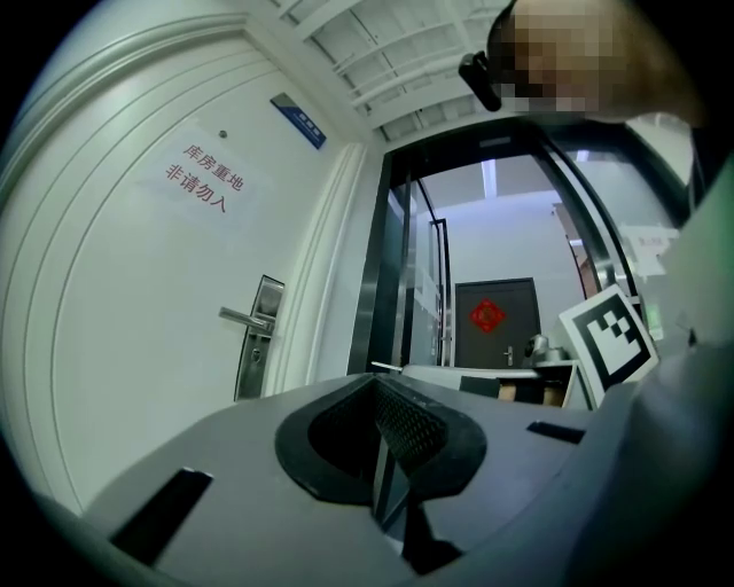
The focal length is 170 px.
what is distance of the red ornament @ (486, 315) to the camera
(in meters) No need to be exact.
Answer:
2.62 m
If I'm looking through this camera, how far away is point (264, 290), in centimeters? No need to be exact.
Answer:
41 cm
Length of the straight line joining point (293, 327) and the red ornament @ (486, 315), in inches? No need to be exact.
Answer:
123 in
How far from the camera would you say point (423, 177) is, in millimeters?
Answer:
1173 mm
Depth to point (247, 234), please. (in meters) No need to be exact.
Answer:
0.38 m
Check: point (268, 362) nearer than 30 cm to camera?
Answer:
No
